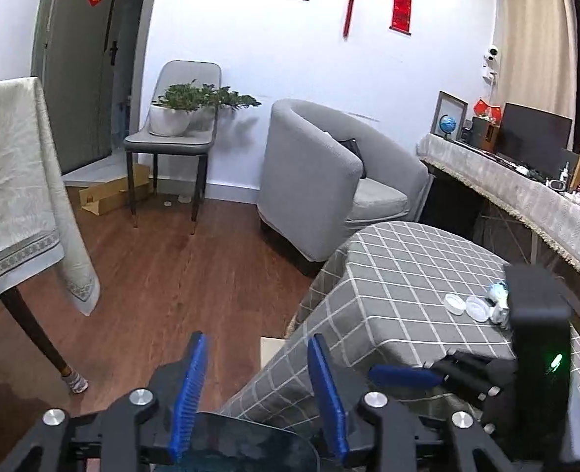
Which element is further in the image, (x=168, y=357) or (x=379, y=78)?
(x=379, y=78)

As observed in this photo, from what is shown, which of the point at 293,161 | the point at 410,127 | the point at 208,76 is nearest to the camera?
the point at 293,161

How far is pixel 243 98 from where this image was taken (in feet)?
4.621

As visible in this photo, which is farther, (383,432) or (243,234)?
(243,234)

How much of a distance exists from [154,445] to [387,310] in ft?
0.932

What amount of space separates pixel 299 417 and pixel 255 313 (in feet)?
2.171

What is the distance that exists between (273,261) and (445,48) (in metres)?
1.713

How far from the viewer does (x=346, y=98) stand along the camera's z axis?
1619mm

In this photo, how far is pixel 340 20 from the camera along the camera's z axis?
1.392 metres

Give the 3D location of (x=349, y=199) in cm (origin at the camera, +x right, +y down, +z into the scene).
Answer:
(21.1, -13.1, 105.9)

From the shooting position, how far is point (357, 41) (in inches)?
57.46

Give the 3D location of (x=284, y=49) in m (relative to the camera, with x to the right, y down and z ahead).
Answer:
(-0.002, -1.039, 1.458)

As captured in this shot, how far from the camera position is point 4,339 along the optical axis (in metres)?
0.581

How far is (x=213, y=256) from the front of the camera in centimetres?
125.5

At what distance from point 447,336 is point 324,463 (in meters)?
0.290

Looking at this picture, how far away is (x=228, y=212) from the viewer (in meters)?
1.671

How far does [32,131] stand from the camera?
0.282 m

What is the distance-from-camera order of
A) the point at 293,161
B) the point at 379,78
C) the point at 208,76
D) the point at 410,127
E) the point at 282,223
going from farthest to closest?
the point at 410,127, the point at 379,78, the point at 208,76, the point at 282,223, the point at 293,161

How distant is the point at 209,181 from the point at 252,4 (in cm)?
110.9

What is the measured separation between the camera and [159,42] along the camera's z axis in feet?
4.421

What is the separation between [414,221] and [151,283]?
1470 millimetres

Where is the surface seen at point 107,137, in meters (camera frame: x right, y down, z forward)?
(-1.589, -0.923, 2.242)

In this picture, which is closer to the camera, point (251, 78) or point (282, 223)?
point (282, 223)
